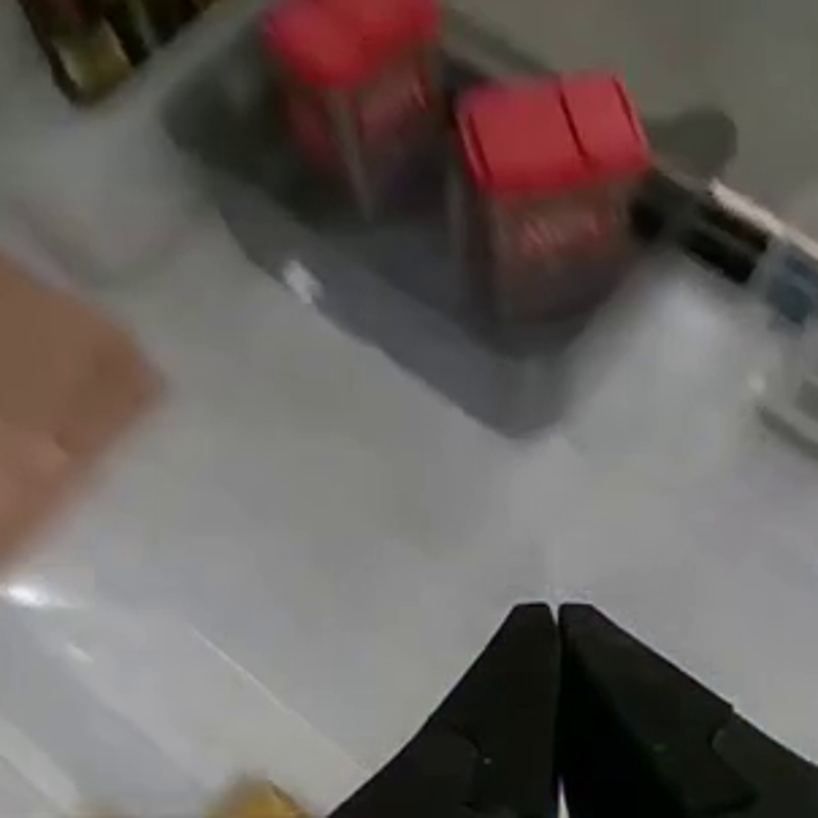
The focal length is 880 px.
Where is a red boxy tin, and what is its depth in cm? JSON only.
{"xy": [556, 147], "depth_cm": 32.3}
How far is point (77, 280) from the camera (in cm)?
40.3
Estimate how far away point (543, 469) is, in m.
0.371
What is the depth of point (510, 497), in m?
0.367
